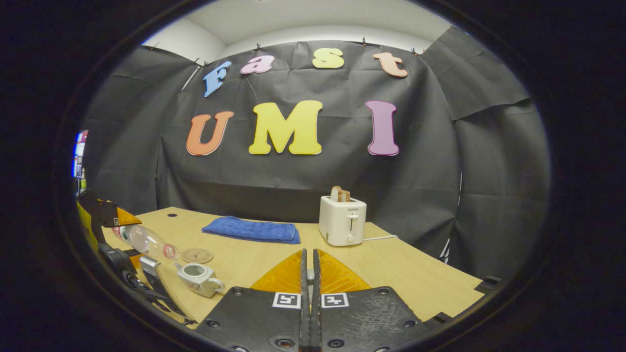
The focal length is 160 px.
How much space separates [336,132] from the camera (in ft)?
2.28

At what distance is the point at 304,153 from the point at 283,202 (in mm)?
266

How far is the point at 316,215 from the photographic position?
0.71 m

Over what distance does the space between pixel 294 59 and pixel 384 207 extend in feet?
3.61

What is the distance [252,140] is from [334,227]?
1.916ft

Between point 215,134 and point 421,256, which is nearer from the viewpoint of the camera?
point 421,256

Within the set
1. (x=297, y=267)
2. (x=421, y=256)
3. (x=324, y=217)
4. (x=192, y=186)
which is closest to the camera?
(x=297, y=267)

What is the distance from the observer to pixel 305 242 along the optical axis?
1.647ft

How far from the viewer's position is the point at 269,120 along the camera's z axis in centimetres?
73.1

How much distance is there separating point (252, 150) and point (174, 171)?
0.56 meters

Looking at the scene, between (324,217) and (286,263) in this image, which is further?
(324,217)

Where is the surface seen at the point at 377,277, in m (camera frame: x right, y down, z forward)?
(0.145, 0.258, 0.274)

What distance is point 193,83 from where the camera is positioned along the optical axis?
2.623 feet

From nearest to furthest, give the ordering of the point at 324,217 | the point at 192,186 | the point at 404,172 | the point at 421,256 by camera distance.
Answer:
the point at 421,256 → the point at 324,217 → the point at 404,172 → the point at 192,186

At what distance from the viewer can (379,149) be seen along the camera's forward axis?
64.9cm

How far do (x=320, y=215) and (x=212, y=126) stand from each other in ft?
2.61

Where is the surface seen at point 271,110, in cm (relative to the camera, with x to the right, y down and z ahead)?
(-20.7, -37.4, 73.5)

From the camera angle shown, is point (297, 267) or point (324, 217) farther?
point (324, 217)

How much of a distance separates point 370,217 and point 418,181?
294 mm

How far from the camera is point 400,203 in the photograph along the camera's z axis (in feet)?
2.10

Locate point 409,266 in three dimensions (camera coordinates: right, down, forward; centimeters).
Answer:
(24.8, 26.0, 29.4)

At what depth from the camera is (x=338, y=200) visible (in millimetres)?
552

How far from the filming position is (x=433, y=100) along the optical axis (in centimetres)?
57.4
